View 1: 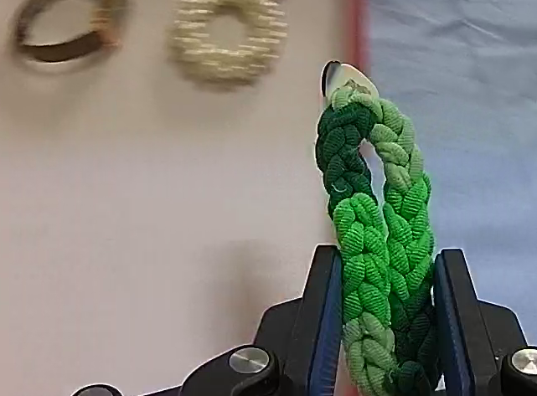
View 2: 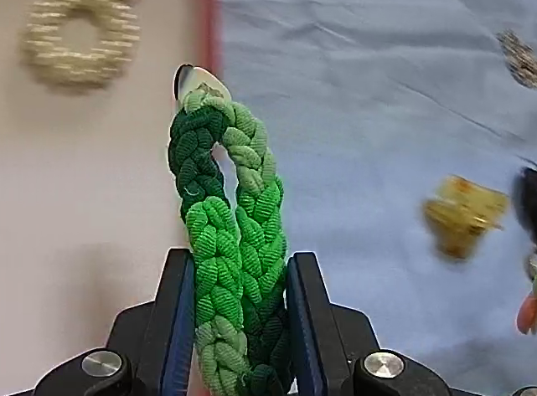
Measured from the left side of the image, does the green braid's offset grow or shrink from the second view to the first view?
grow
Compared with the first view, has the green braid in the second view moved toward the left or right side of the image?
left
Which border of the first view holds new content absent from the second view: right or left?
left
